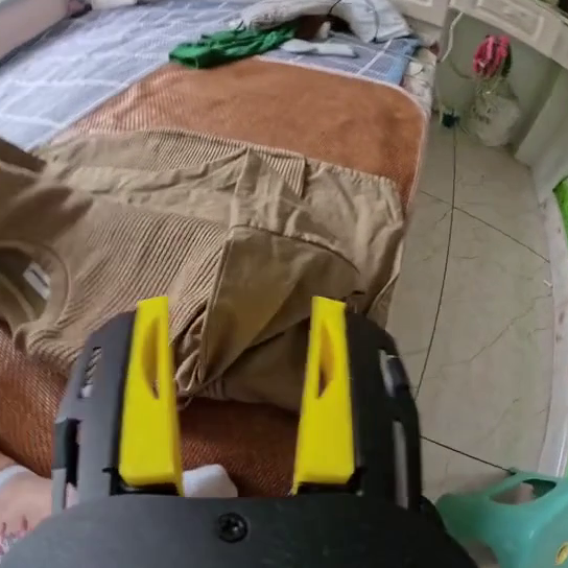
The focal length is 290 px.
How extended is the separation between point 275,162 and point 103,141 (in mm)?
282

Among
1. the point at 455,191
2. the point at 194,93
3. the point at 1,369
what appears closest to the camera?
the point at 1,369

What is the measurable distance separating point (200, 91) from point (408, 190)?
16.88 inches

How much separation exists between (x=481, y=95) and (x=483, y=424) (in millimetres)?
1551

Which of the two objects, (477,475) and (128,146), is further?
(477,475)

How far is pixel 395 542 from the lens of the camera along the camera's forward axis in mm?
40

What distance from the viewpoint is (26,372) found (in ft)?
0.629

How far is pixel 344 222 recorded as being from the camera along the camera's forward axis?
318 millimetres

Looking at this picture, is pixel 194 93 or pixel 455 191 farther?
pixel 455 191

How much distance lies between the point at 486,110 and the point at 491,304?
109.2 centimetres

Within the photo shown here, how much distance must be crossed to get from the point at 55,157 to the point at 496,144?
193.8cm

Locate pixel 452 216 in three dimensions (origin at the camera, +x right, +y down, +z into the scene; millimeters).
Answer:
(663, -268, 1040)

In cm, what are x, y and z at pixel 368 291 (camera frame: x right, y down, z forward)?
(8.1, 0.7, 27.5)

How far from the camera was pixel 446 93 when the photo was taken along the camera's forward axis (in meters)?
1.317

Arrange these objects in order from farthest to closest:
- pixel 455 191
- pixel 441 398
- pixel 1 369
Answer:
pixel 455 191
pixel 441 398
pixel 1 369

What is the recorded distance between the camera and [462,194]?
1.111 metres

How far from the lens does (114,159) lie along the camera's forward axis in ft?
1.174

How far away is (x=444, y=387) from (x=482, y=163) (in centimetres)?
120.0

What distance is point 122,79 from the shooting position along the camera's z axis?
542 millimetres

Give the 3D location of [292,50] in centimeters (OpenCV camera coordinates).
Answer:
(3.6, -59.3, 61.6)

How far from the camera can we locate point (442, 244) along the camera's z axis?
0.963 metres

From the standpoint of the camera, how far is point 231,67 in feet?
1.809

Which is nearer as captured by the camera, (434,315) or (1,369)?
(1,369)
